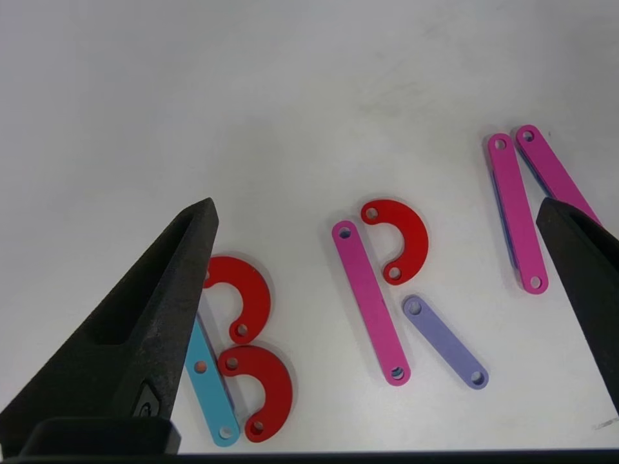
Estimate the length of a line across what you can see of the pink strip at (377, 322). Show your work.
Real size: about 13.0 cm
Opposite edges: (340, 222), (401, 384)
Size in pixels = sqrt((401 - 340)^2 + (384 - 222)^2) = 173 px
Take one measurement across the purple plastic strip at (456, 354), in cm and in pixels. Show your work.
Real size: about 9.0 cm
Opposite edges: (406, 298), (484, 386)
Size in pixels = sqrt((484 - 406)^2 + (386 - 298)^2) = 118 px
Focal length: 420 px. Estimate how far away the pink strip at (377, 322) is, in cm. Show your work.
Distance from the camera = focal length * real size / size in pixels = 420 * 13.0 / 173 = 31.6 cm
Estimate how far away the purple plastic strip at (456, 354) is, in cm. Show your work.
Distance from the camera = focal length * real size / size in pixels = 420 * 9.0 / 118 = 32.0 cm
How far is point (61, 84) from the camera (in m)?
0.340
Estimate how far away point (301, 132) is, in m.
0.341
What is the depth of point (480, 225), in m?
0.336
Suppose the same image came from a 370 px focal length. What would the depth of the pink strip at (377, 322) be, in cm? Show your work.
Distance from the camera = focal length * real size / size in pixels = 370 * 13.0 / 173 = 27.8 cm
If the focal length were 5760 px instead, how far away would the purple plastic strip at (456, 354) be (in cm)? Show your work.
Distance from the camera = focal length * real size / size in pixels = 5760 * 9.0 / 118 = 439.3 cm
